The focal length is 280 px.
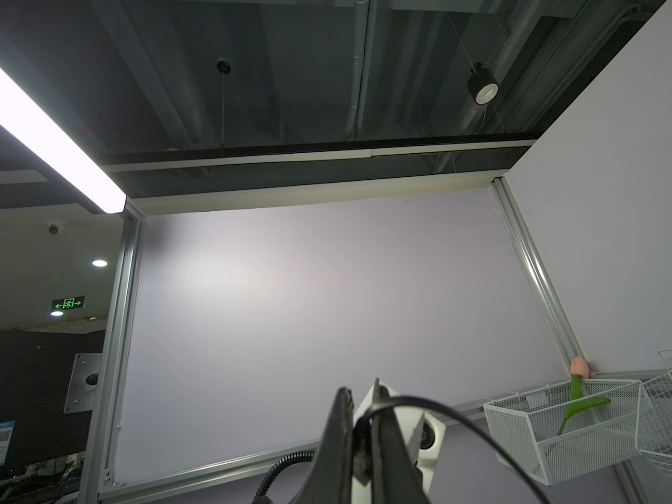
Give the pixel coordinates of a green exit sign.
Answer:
(68, 302)

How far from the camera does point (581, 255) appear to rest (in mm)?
626

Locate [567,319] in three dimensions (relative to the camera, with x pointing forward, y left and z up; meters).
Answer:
(0.684, -0.593, -0.162)

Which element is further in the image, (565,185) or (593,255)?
(565,185)

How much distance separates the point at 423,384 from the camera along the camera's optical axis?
2.095 feet

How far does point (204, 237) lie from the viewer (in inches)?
29.67

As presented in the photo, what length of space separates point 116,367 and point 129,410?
0.273 ft

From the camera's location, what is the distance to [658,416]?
49.2 cm

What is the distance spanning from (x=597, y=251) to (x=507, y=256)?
20.9 centimetres

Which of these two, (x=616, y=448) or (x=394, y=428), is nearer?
(x=394, y=428)

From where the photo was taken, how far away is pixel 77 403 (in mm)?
670

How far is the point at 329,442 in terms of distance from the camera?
2.82 inches

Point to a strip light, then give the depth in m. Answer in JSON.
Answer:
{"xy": [29, 118], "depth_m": 0.469}

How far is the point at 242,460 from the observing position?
1.827 feet

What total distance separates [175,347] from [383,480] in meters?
0.702

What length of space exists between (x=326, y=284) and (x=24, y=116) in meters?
0.581

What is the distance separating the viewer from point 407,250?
30.20 inches

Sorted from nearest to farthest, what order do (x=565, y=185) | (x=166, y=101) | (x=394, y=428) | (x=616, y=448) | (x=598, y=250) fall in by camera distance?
(x=394, y=428) < (x=616, y=448) < (x=598, y=250) < (x=565, y=185) < (x=166, y=101)

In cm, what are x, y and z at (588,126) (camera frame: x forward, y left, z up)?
(58.1, -56.8, 26.4)
